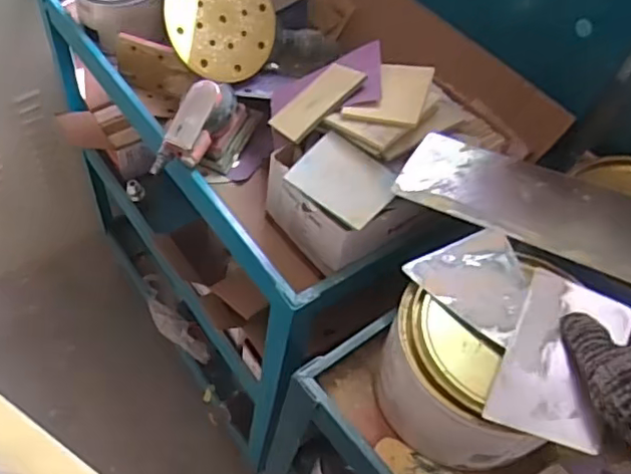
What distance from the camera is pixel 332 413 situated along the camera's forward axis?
54.7 cm

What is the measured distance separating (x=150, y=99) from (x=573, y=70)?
0.497 meters

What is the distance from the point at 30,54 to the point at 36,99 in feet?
0.320

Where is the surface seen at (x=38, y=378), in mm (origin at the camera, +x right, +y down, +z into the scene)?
(-588, 299, 1161)

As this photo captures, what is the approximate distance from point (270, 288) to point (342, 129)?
17.8cm

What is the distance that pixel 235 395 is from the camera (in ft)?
3.472

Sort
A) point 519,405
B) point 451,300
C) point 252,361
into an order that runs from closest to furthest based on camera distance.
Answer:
point 519,405
point 451,300
point 252,361

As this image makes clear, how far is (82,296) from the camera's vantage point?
4.131 ft

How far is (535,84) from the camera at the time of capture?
29.50 inches

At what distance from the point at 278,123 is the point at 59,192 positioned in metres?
0.763

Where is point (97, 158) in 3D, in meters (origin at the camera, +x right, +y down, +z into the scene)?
(-0.412, -0.150, 1.074)

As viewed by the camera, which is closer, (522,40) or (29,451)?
(29,451)

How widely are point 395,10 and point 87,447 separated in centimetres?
96.7

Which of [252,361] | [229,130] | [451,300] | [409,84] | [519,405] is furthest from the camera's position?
[252,361]

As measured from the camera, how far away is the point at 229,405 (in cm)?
106.2

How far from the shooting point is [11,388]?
3.676 ft

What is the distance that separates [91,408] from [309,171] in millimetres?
853

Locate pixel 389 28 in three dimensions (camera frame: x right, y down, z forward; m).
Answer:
(0.090, -0.276, 0.850)

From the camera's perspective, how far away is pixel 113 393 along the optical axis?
1210 mm

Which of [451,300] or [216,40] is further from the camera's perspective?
[216,40]

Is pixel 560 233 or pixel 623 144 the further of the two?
pixel 623 144

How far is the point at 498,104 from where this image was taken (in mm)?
783

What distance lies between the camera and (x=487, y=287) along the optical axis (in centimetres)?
52.5
